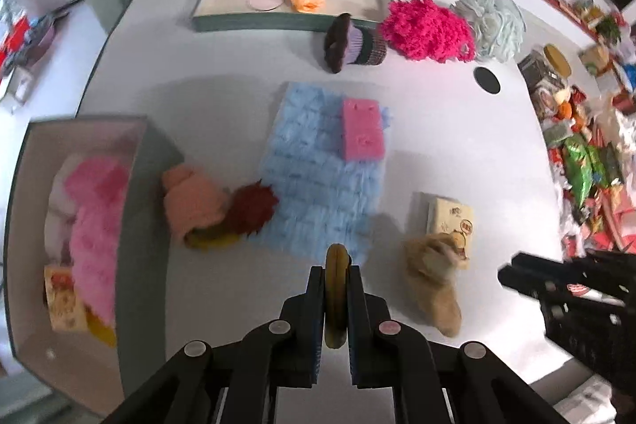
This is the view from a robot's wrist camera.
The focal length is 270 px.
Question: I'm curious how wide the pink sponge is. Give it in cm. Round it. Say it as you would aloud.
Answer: four centimetres

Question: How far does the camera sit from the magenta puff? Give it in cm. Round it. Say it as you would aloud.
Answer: twenty-nine centimetres

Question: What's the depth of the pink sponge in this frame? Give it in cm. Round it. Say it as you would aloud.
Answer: twenty-eight centimetres

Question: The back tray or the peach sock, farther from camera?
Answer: the back tray

